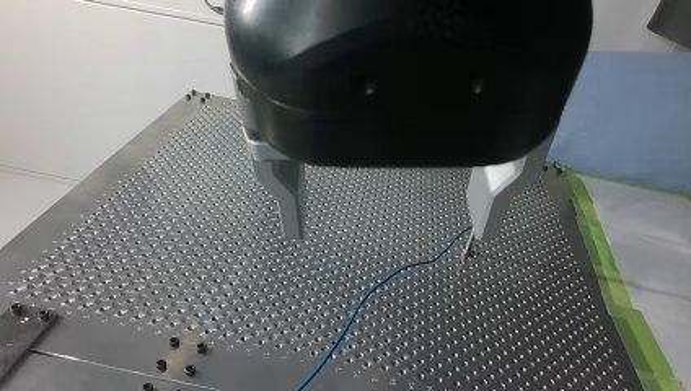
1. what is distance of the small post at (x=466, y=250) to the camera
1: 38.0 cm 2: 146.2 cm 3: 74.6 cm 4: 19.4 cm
3: 74.6 cm
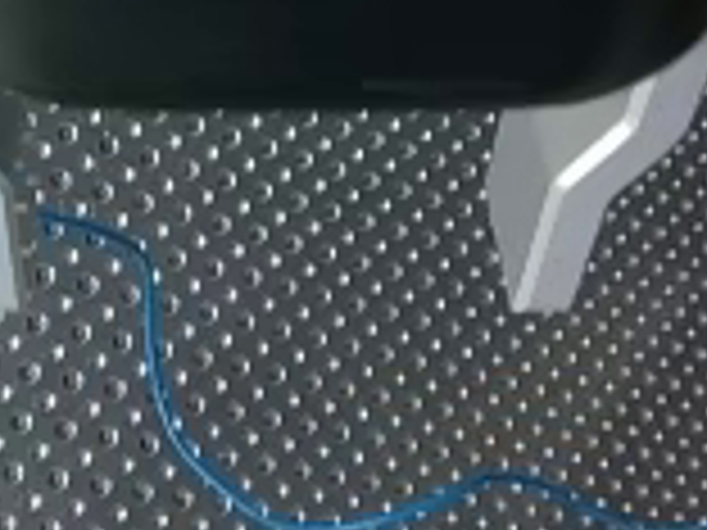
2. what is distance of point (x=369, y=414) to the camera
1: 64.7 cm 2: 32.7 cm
1: 64.7 cm
